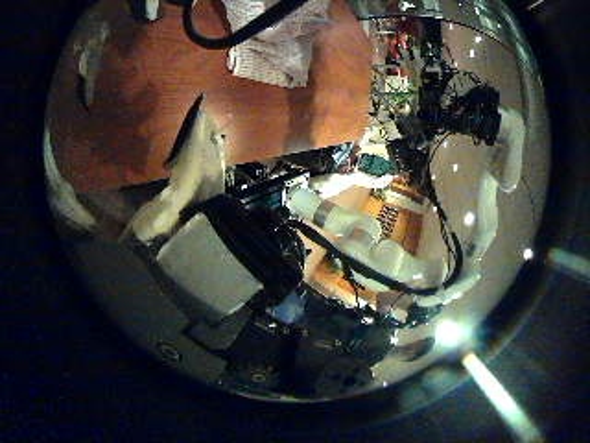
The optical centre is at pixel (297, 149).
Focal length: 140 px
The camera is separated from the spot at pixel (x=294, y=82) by 297 millimetres.
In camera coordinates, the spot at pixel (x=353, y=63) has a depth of 520 millimetres.
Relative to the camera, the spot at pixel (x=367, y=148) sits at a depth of 1118 millimetres.
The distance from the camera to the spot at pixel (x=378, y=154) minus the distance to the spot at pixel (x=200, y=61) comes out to 925 millimetres.
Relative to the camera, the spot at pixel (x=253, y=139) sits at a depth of 278 millimetres.
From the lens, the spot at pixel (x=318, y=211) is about 423 millimetres away.
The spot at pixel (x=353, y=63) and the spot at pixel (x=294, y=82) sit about 401 millimetres from each other.
